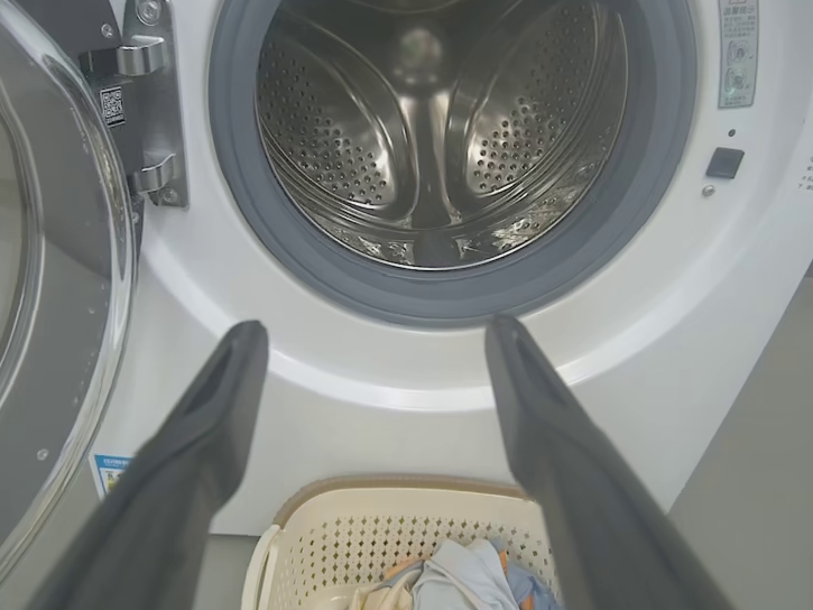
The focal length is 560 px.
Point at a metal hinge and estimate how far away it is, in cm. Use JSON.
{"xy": [135, 86], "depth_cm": 32.0}
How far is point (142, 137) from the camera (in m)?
0.334
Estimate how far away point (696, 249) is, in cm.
42.4
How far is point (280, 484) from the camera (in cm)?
51.6
